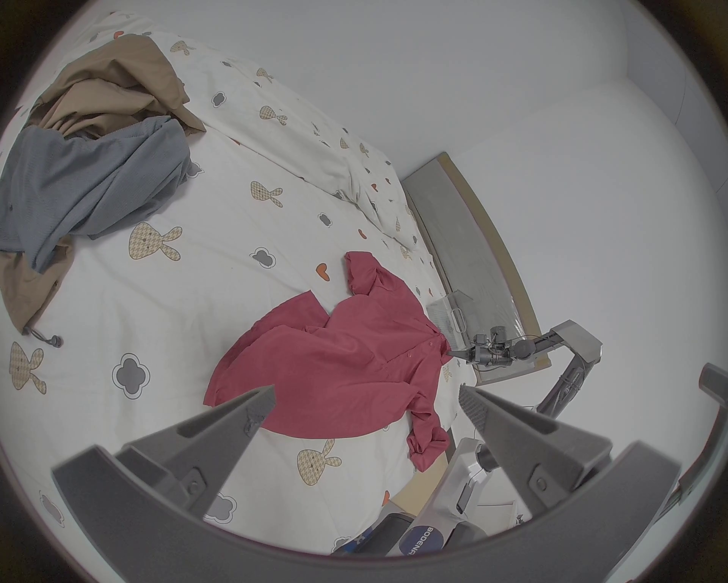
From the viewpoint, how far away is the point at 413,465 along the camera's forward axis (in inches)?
14.90

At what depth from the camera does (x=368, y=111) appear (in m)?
0.80

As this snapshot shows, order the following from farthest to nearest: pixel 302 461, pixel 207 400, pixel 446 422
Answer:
pixel 446 422 → pixel 302 461 → pixel 207 400

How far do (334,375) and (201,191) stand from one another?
0.39m

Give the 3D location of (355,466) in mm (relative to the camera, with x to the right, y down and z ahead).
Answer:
(-15, 313, 281)

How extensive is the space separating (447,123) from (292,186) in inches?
45.54

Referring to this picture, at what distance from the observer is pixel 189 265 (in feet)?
0.72

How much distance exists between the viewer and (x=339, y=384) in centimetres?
27.9

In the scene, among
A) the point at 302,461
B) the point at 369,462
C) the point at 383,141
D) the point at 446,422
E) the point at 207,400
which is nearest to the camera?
the point at 207,400

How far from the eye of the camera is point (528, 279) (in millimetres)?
942

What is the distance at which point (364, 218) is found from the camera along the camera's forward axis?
677 mm

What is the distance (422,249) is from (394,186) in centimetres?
37.8

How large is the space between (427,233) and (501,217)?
0.50 meters

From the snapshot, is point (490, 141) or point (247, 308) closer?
point (247, 308)

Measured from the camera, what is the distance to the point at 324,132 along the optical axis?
2.084ft

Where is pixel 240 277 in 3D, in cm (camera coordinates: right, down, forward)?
(-19.3, -2.2, 27.8)

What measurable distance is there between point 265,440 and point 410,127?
1441mm

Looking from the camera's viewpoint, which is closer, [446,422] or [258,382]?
[258,382]

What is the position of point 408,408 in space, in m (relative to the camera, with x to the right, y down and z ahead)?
(0.104, 0.268, 0.405)

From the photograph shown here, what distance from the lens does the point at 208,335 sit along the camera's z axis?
0.21 metres

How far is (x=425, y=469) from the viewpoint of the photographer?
1.184 feet

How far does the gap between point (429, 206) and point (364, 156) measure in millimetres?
568

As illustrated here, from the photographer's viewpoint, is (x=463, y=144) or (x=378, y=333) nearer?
(x=378, y=333)
